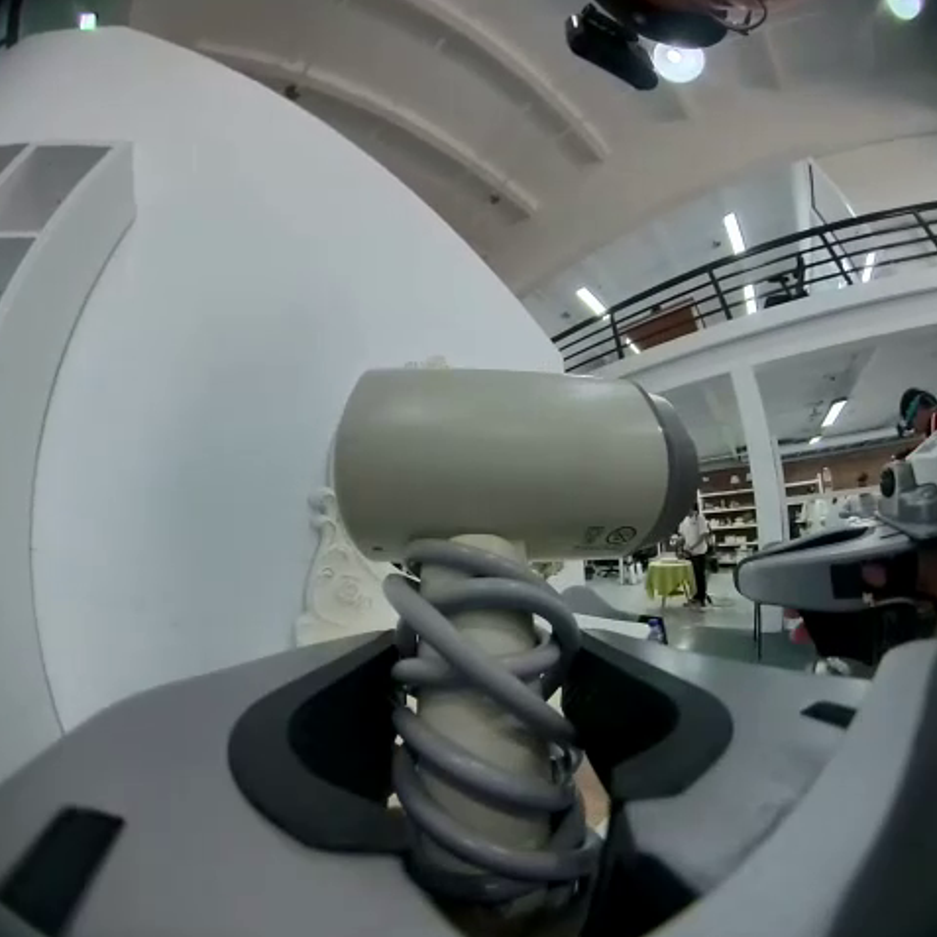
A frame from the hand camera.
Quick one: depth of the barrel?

Around 9.6 cm.

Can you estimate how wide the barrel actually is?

Around 6.2 cm.

